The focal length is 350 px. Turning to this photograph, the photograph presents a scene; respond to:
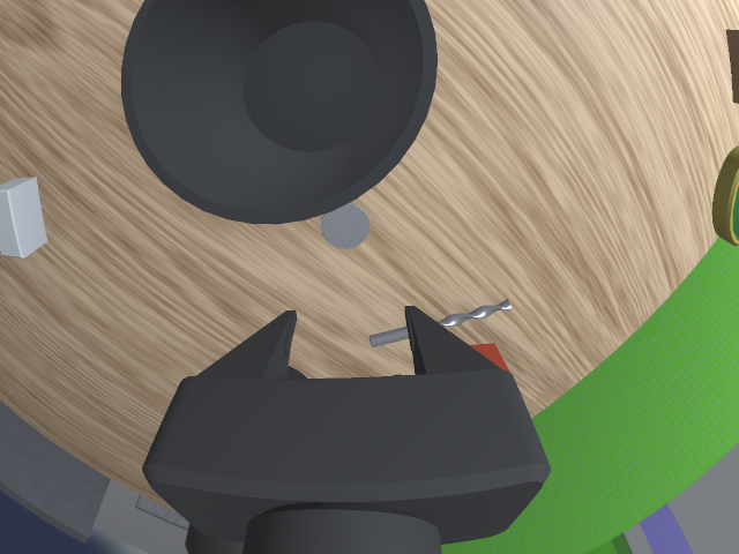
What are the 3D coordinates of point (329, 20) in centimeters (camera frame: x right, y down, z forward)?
(-1.7, -11.1, 12.0)

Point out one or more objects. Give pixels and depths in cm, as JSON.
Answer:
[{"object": "block", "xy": [21, 218], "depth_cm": 13.4}, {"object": "mug", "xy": [276, 99], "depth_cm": 14.2}, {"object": "coin", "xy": [345, 226], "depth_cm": 17.7}]

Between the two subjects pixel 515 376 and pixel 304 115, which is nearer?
pixel 304 115

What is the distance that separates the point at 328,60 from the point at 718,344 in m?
0.60

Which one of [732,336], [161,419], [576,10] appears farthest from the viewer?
[732,336]

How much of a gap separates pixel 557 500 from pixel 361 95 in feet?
1.88

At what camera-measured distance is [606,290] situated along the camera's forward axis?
0.21m

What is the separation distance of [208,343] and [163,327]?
1.33 inches

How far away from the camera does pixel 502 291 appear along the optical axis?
0.676ft

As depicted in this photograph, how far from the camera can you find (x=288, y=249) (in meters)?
0.18

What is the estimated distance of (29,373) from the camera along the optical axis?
0.22 metres

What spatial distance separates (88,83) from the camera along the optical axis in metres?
0.12

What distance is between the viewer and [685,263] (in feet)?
0.69

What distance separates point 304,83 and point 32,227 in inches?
7.68

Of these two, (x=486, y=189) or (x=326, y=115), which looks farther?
(x=486, y=189)

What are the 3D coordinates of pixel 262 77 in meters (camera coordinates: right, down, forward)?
(-0.049, -0.092, 0.136)

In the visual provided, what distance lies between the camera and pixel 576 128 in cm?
15.8

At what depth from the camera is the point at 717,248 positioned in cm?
37.8
